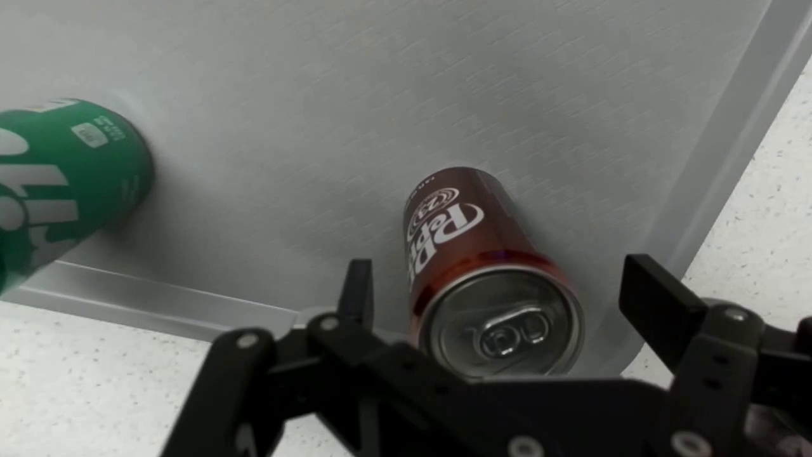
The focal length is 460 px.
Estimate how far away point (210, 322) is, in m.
0.249
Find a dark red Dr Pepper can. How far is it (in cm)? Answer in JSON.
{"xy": [497, 318], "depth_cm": 14.8}
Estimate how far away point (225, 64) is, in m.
0.211
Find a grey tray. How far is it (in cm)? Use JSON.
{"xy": [302, 102], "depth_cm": 21.9}
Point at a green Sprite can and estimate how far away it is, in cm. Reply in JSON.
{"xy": [74, 153], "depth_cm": 17.5}
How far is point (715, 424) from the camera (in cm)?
7.3
